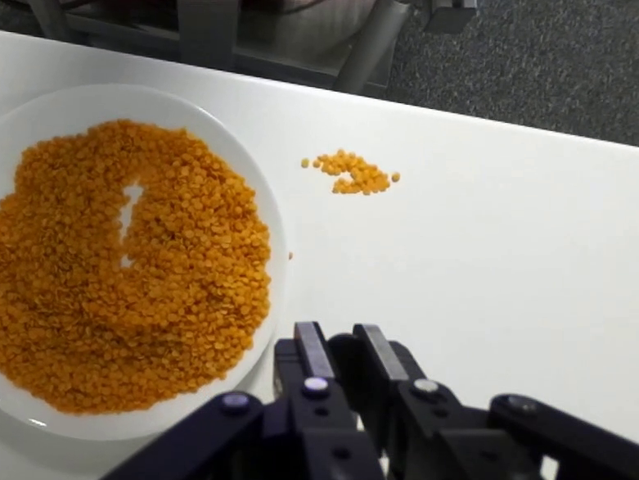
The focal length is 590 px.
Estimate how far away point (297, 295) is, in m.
0.325
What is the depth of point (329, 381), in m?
0.131
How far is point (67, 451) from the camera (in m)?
0.307
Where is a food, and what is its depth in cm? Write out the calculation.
Pixel: (107, 332)
Edges: (35, 396), (207, 148)
Size in pixels = sqrt((207 - 35)^2 + (396 - 148)^2) = 302 px
Real size: about 15.3 cm
Distance from the camera = focal length * real size / size in pixels = 590 * 15.3 / 302 = 29.9 cm
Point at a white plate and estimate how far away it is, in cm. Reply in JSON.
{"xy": [78, 107], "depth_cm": 31.1}
